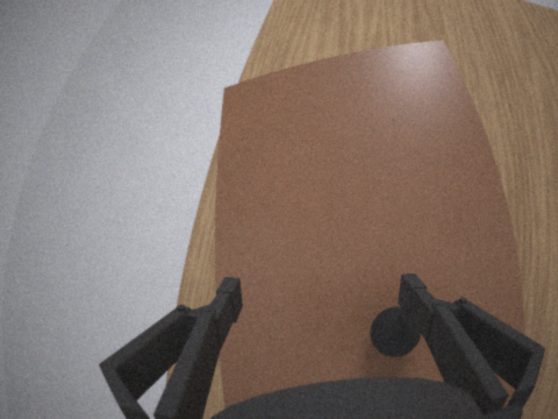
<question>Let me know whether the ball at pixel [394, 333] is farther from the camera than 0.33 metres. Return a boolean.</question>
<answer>False</answer>
